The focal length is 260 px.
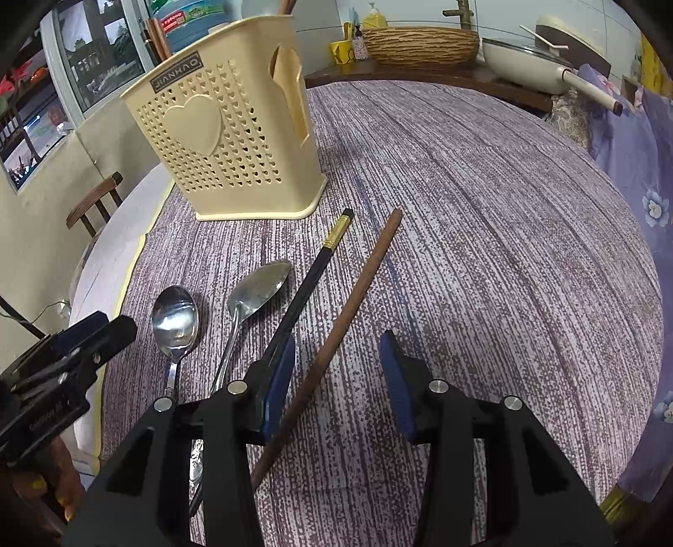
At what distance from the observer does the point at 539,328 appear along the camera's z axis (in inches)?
4.46

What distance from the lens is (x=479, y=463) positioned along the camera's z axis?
0.08 m

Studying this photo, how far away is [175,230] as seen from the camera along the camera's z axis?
235 mm

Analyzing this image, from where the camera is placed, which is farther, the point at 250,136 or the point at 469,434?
the point at 250,136

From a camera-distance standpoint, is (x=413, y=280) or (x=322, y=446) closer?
(x=322, y=446)

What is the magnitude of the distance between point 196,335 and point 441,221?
0.18m

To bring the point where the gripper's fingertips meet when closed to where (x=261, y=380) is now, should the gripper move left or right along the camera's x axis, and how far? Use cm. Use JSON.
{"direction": "left", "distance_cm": 2.7}

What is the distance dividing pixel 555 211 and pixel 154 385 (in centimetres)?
34.4

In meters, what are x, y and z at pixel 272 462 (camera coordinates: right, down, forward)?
(-0.032, 0.094, 0.100)

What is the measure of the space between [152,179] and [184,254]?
0.29 m

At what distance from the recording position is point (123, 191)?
687 millimetres

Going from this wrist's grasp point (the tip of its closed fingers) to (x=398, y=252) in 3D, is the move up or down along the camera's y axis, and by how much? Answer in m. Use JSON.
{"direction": "up", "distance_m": 0.049}

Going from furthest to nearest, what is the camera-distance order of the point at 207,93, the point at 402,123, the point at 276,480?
the point at 402,123
the point at 207,93
the point at 276,480

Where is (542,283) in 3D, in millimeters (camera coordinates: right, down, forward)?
(133, 8, 129)

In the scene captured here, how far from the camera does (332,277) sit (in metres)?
0.16

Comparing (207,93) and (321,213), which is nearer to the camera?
(207,93)

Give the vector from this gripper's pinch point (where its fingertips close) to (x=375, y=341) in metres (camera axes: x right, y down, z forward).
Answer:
(0.019, 0.000, 0.003)

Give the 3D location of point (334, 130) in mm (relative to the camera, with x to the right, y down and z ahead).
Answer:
(-4, -183, 300)

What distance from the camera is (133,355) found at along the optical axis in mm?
150

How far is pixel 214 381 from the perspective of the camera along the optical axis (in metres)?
0.13

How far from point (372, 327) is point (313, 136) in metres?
0.15

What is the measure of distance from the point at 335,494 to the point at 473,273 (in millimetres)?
145

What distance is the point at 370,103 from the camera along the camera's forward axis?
36.1cm

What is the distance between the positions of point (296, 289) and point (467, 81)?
2.241 feet

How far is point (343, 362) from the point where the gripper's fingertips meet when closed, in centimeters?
1.0

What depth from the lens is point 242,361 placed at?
0.14 metres

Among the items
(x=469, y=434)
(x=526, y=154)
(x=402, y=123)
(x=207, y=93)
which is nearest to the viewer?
(x=469, y=434)
